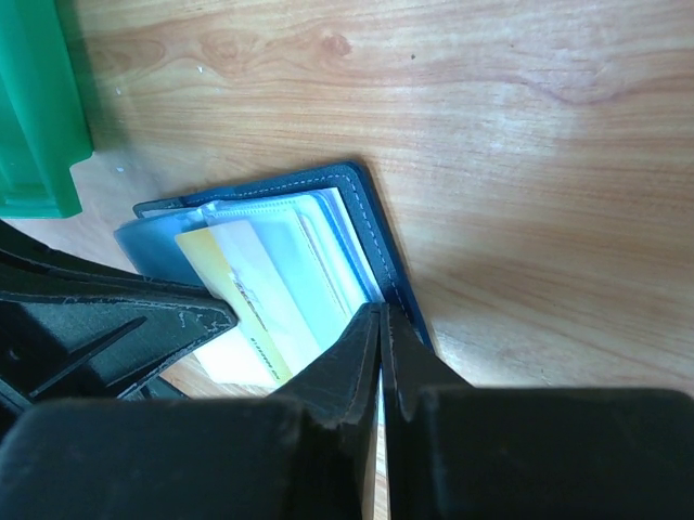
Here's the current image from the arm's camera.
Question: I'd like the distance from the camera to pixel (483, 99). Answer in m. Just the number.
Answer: 0.096

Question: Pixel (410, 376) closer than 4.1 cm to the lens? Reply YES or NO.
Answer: NO

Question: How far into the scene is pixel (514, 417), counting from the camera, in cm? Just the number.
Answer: 3.2

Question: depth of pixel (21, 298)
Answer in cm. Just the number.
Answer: 17.6

